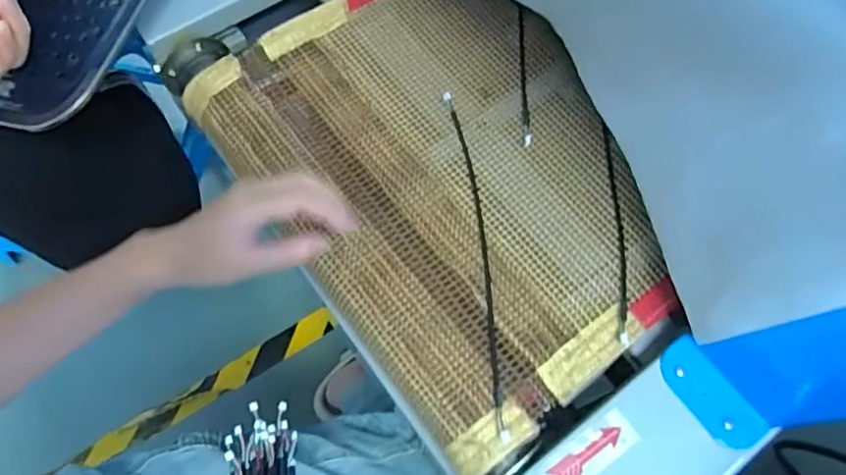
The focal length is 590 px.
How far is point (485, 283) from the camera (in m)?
0.443
